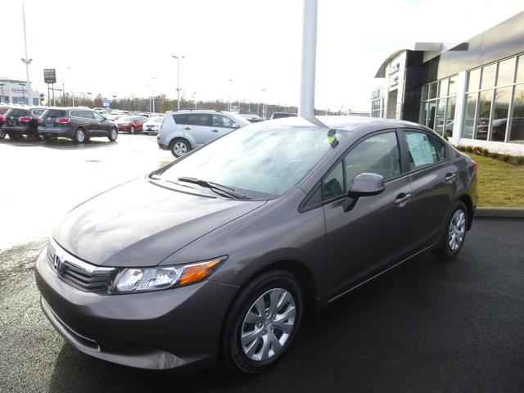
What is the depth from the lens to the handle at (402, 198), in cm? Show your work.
Opposite edges: (394, 200), (411, 196)
Actual span across the view ≈ 13.1 cm
Apparent span = √((411 − 394)² + (200 − 196)²) = 17 px
Focal length ≈ 380 px
Depth = focal length × actual span / apparent span = 380 × 13.1 / 17 = 292.8 cm
